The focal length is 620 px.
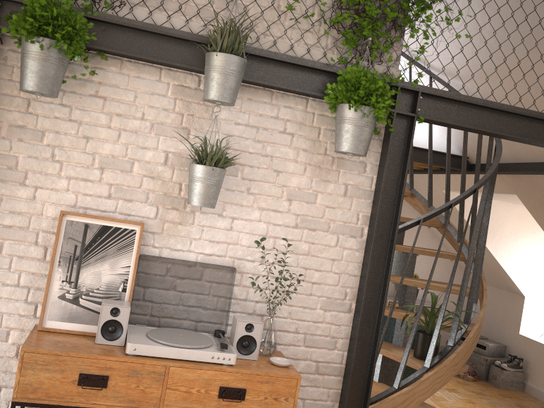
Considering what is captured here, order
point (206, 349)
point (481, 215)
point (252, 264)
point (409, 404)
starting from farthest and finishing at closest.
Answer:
point (481, 215) → point (409, 404) → point (252, 264) → point (206, 349)

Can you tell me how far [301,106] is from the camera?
3.39 m

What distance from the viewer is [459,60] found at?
201 inches

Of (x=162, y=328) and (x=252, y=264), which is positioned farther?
(x=252, y=264)

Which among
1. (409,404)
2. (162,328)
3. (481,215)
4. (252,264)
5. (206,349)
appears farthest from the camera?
(481,215)

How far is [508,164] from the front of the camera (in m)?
5.67

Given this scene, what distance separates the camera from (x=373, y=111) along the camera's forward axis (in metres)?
3.15

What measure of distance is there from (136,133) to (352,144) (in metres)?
1.11

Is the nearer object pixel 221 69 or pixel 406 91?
pixel 221 69

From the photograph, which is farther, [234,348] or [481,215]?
[481,215]

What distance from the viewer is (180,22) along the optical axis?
10.5ft

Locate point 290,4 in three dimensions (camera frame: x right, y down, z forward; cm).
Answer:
(10, -108, 335)

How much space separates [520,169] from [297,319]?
3.04 meters

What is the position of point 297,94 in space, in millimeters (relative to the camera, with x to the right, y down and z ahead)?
(140, -595, 3384)

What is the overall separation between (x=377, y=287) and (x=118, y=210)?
1469 mm

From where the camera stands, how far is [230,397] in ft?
9.54

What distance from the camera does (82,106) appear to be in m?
3.14

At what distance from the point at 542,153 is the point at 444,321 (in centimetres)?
187

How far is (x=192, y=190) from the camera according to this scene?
3.06 meters

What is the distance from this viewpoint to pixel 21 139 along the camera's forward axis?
3.08m

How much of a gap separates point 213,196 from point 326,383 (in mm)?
1265

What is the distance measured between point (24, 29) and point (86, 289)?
1257mm

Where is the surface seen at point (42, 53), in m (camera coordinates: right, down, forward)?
(-1.04, -0.68, 2.82)
